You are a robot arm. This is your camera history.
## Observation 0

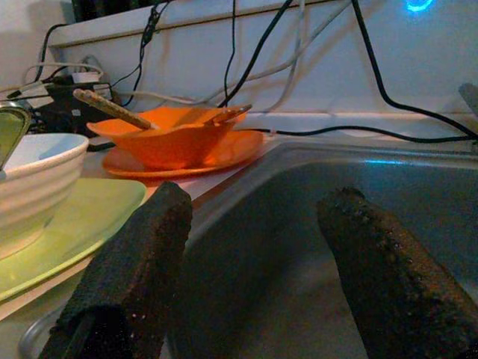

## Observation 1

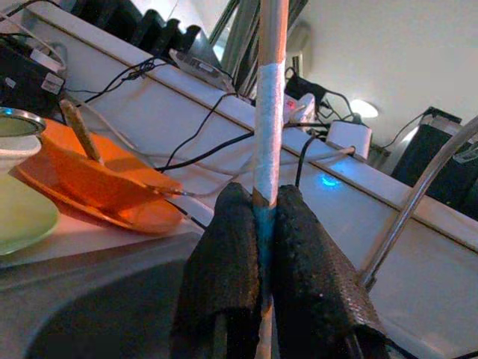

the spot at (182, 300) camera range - 2.4 in
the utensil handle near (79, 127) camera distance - 9.3 in
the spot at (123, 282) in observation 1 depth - 10.1 in
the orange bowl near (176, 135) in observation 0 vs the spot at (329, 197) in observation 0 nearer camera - The spot at (329, 197) in observation 0
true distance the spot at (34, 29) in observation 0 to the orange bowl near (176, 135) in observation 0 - 24.3 in
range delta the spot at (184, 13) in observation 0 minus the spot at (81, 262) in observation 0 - 12.1 in
